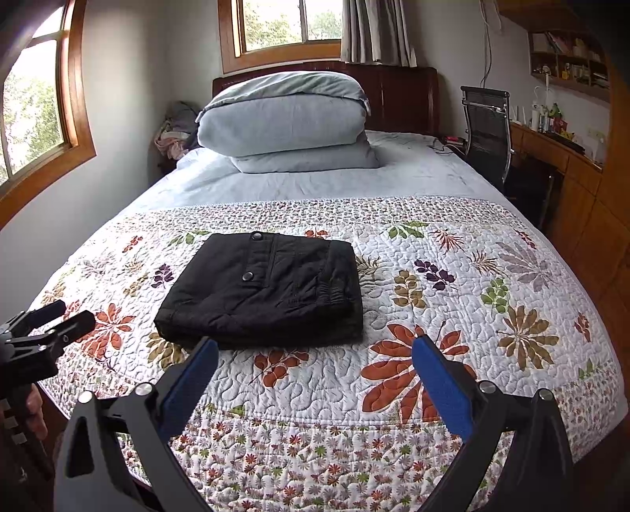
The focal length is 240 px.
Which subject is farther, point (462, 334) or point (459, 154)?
point (459, 154)

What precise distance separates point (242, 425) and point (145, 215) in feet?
3.09

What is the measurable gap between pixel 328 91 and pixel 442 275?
3.088 feet

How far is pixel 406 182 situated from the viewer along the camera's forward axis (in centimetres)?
84.7

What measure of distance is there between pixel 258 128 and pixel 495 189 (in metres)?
1.09

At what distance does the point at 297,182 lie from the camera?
3.061 feet

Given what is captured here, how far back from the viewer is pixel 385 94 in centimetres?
150.5

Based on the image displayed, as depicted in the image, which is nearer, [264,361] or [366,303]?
[264,361]

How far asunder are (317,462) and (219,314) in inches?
10.35

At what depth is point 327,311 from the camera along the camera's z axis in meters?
0.35

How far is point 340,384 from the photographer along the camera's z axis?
310 mm

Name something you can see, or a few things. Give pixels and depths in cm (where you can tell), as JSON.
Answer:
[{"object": "black office chair", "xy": [488, 130], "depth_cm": 92.7}, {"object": "wooden desk", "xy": [559, 158]}, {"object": "floral quilt", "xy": [452, 299], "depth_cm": 40.6}]

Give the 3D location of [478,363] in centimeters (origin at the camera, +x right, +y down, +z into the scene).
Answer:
(26.3, 15.3, 30.0)

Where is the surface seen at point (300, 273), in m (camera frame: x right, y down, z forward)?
(-0.025, 0.009, 0.422)

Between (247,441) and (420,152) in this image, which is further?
(420,152)

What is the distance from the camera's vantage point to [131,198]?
1.46m

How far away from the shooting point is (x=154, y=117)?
4.895 ft

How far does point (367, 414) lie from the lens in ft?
0.90
